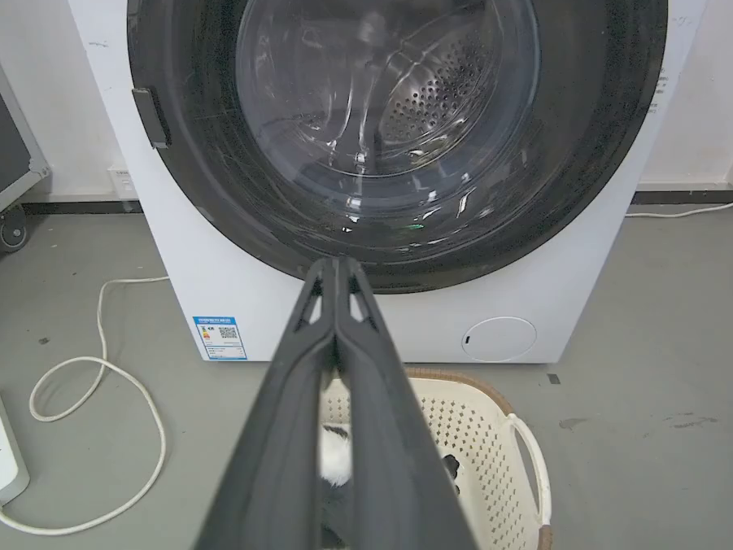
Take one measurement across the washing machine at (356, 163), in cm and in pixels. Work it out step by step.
Actual size ≈ 58.5 cm
Opposite edges: (127, 163), (644, 163)
Apparent size = 644 - 127 = 517 px
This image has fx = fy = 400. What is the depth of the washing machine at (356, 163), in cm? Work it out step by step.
Depth = focal length * actual size / apparent size = 400 * 58.5 / 517 = 45.3 cm
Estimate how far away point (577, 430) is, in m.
0.585
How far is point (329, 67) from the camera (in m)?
0.420
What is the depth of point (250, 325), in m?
0.618
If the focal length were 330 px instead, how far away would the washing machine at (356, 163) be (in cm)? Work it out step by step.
Depth = focal length * actual size / apparent size = 330 * 58.5 / 517 = 37.3 cm
